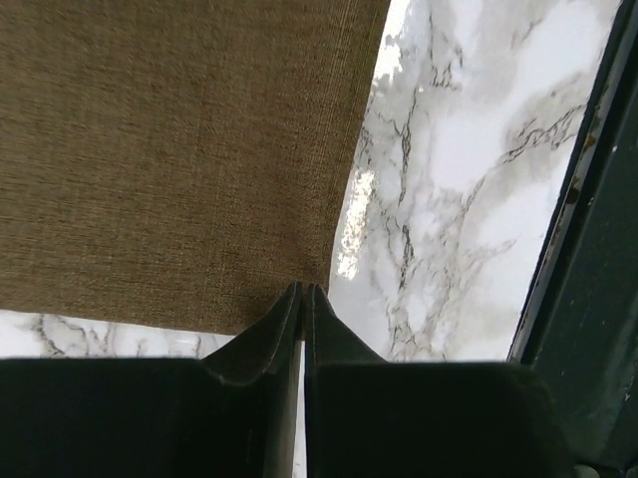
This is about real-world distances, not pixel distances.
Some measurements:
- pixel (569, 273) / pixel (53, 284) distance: 23 cm
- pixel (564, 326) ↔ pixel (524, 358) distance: 3 cm
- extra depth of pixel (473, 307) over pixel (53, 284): 4 cm
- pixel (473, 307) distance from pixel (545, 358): 6 cm
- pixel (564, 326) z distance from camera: 20 cm
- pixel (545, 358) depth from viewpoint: 21 cm
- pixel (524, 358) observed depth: 21 cm
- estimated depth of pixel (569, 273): 19 cm
